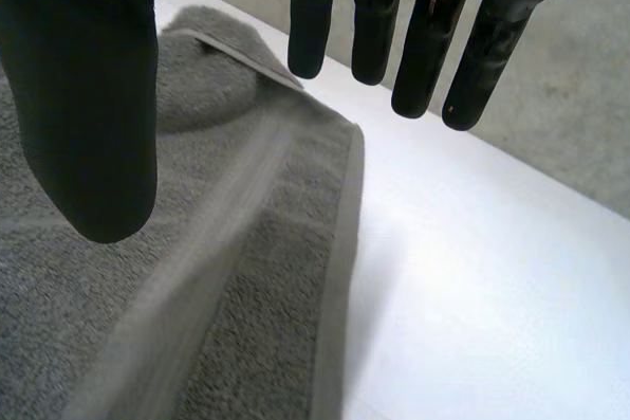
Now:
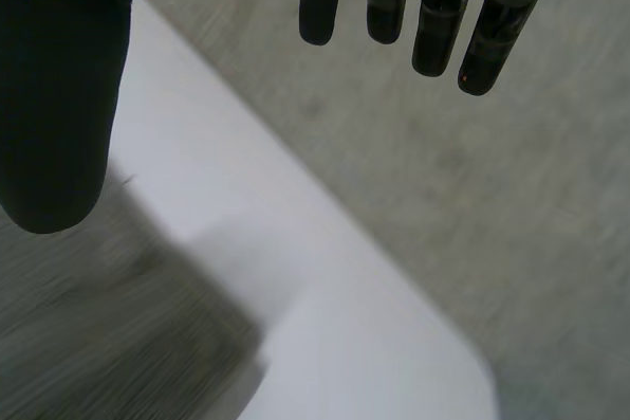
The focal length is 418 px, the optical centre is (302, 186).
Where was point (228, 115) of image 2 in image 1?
[341, 79]
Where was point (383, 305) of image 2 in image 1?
[537, 202]
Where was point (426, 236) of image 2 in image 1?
[557, 131]
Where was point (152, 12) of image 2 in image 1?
[243, 14]
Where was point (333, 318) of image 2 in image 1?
[503, 219]
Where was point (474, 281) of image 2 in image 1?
[619, 159]
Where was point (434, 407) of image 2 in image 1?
[622, 274]
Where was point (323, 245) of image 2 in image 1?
[466, 165]
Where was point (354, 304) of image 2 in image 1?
[513, 205]
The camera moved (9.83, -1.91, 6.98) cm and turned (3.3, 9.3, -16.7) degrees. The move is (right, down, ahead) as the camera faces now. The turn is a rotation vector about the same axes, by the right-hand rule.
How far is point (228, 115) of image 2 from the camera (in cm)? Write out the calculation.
Same point in image 1: (341, 79)
Lens distortion: small
Without the rotation = (341, 79) rotated by (-3.3, -9.3, 16.7) degrees = (299, 110)
Parallax in x = 299 - 228 = 71 px
Pixels from centre = 299 - 302 = -3 px
Depth = (focal length * move right - pixels from centre * move ahead) / parallax = (418 * 9.83 - (-3) * 6.98) / 71 = (4108.94 - (-20.94)) / 71 = 4129.88 / 71 = 58.2 cm
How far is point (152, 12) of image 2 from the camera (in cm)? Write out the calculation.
Same point in image 1: (243, 14)
Lens distortion: small
Without the rotation = (243, 14) rotated by (-3.3, -9.3, 16.7) degrees = (224, 18)
Parallax in x = 224 - 152 = 72 px
Pixels from centre = 224 - 302 = -78 px
Depth = (focal length * move right - pixels from centre * move ahead) / parallax = (418 * 9.83 - (-78) * 6.98) / 72 = (4108.94 - (-544.44)) / 72 = 4653.38 / 72 = 64.6 cm
